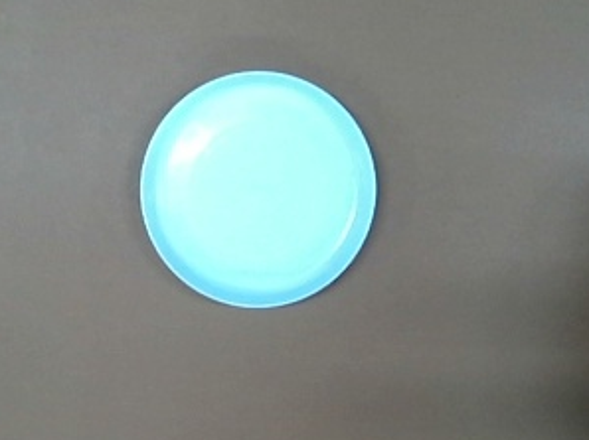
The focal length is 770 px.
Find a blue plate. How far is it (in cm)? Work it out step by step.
Location: (259, 170)
Edge pixels: (141, 189), (376, 189)
Apparent size = 376 - 141 = 235 px
Actual size ≈ 18.6 cm
Distance from the camera = focal length · actual size / apparent size = 770 · 18.6 / 235 = 60.9 cm
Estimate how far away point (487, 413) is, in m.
0.63
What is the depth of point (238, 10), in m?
0.60
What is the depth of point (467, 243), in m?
0.62
